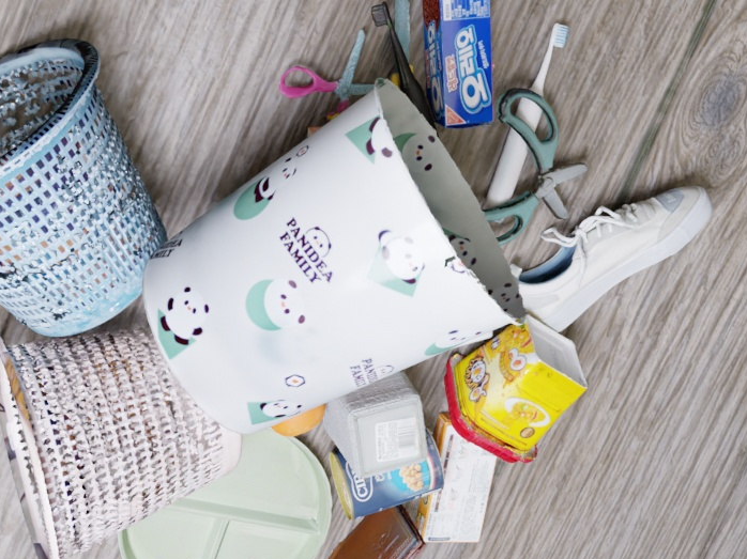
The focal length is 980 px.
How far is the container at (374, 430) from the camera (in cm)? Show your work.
Endpoints: (330, 438), (420, 398)
Actual span ≈ 10.4 cm
Span in pixels = sqrt((420 - 330)^2 + (438 - 398)^2) = 98 px
Distance from the camera = focal length * actual span / span in pixels = 980 * 10.4 / 98 = 104.0 cm
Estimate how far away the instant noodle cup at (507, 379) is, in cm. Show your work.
Endpoints: (552, 328), (466, 439)
Actual span ≈ 15.0 cm
Span in pixels = sqrt((552 - 466)^2 + (439 - 328)^2) = 140 px
Distance from the camera = focal length * actual span / span in pixels = 980 * 15.0 / 140 = 105.0 cm
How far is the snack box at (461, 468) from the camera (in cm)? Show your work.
Endpoints: (449, 419), (422, 539)
Actual span ≈ 14.1 cm
Span in pixels = sqrt((449 - 422)^2 + (539 - 419)^2) = 123 px
Distance from the camera = focal length * actual span / span in pixels = 980 * 14.1 / 123 = 112.3 cm
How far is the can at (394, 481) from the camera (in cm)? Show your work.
Endpoints: (333, 485), (442, 467)
Actual span ≈ 12.1 cm
Span in pixels = sqrt((442 - 333)^2 + (485 - 467)^2) = 110 px
Distance from the camera = focal length * actual span / span in pixels = 980 * 12.1 / 110 = 107.8 cm
